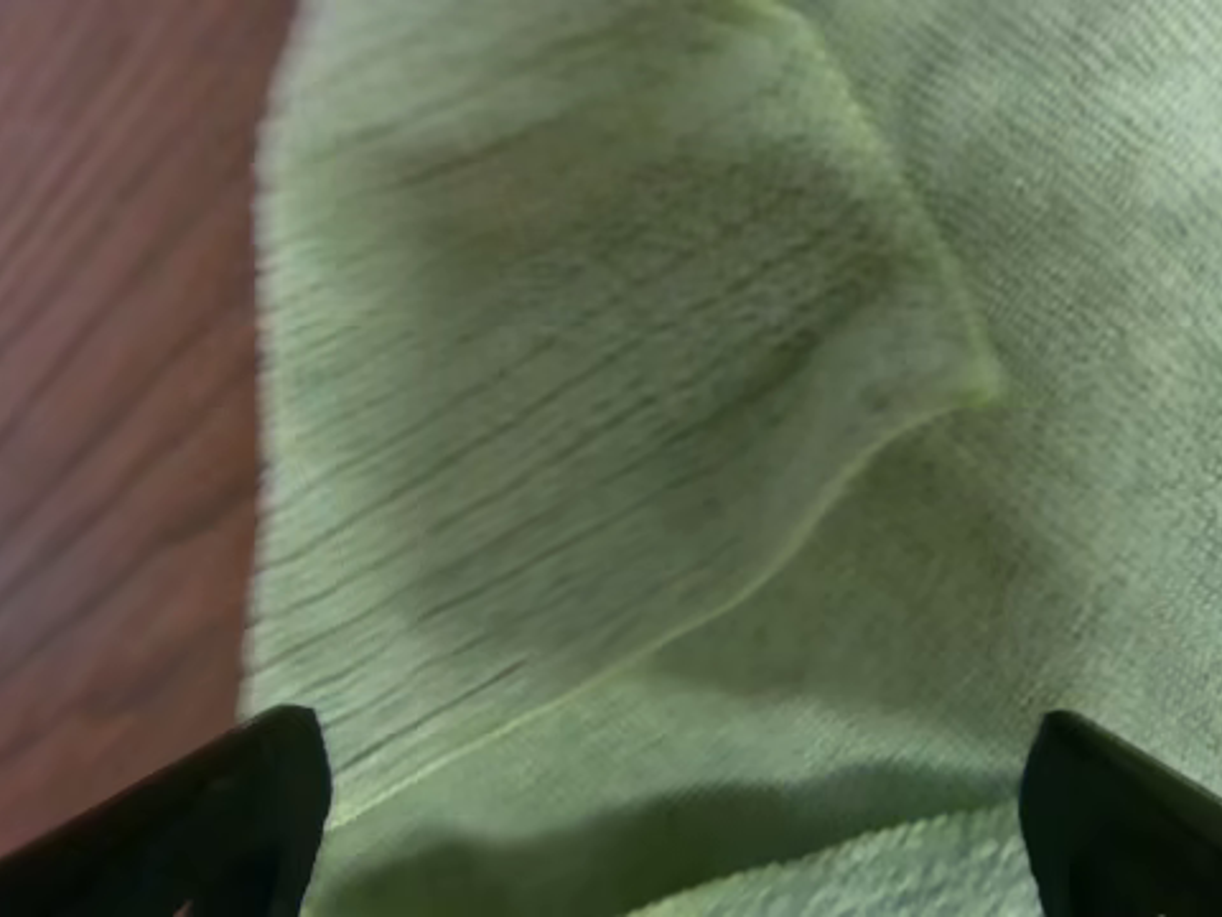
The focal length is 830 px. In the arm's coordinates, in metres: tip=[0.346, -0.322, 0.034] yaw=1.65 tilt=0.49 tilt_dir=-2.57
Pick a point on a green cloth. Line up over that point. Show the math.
Green cloth: at (693, 594)
Where the gripper would land: (717, 668)
Error right in the image ≈ -0.003 m
Error up in the image ≈ 0.011 m
Image right, in the arm's axes = (cos(yaw), sin(yaw)) = (cos(1.65), sin(1.65)) = (-0.079, 0.997)
Image up, in the arm's axes = (-sin(yaw), cos(yaw)) = (-0.997, -0.079)
Move = error right * image right + error up * image up = -0.003 * (-0.079, 0.997) + 0.011 * (-0.997, -0.079) = (-0.011, -0.004) m
Goal = tip + move = (0.346, -0.322) + (-0.011, -0.004) = (0.335, -0.326) m
Distance to move = sqrt((-0.011)^2 + (-0.004)^2) = 0.012 m
Lined up before the move (within 0.02 m)? 0.012 < 0.02, so yes
